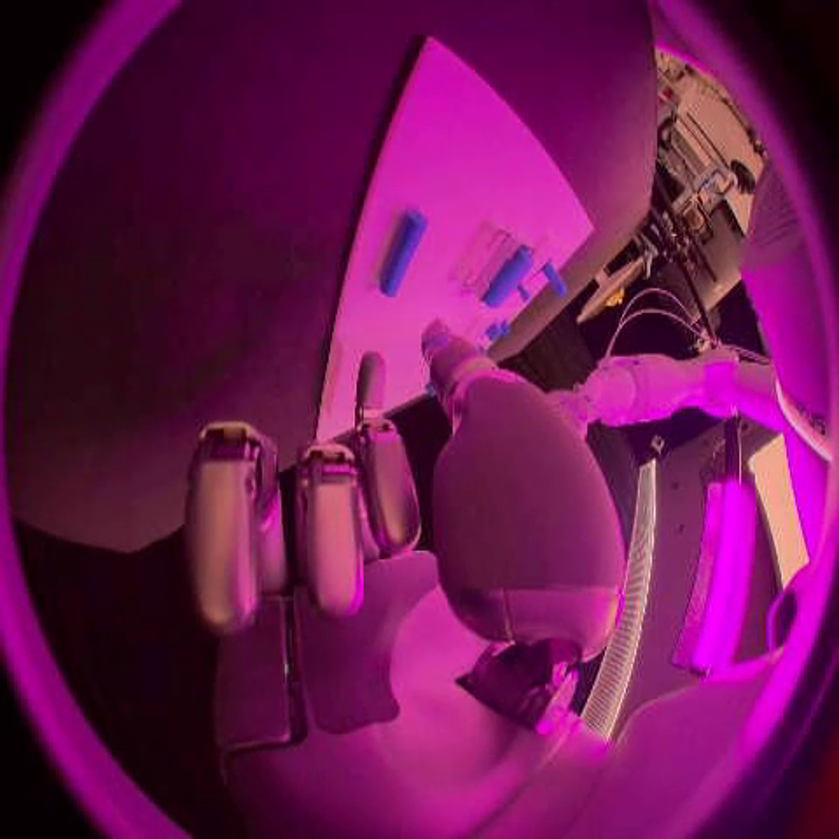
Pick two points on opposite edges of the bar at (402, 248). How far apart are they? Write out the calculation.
True size ≈ 4.7 cm
Endpoints: (384, 290), (418, 213)
Size in the image = √((418 − 384)² + (290 − 213)²) = 84 px
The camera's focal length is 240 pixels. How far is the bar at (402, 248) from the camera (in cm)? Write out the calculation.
Distance from the camera = focal length × true size ÷ size in the image = 240 × 4.7 ÷ 84 = 13.4 cm
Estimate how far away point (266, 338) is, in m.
0.14
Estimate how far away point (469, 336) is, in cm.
35.3
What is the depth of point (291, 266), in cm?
11.5
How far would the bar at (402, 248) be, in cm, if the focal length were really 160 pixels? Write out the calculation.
Distance from the camera = focal length × true size ÷ size in the image = 160 × 4.7 ÷ 84 = 9.0 cm
